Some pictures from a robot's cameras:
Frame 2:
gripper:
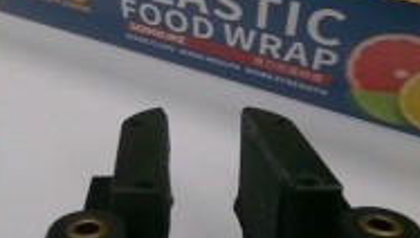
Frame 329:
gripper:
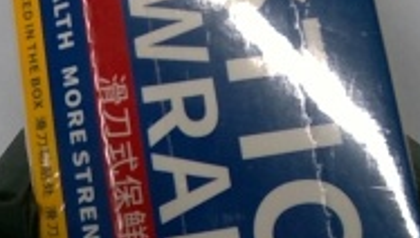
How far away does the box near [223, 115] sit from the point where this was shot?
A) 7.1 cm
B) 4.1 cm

A

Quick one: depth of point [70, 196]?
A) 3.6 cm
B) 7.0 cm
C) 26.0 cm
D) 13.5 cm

B

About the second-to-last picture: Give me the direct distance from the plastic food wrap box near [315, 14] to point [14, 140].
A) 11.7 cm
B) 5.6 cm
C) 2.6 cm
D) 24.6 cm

A

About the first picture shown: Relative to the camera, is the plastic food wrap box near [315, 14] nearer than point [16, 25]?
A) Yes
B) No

A

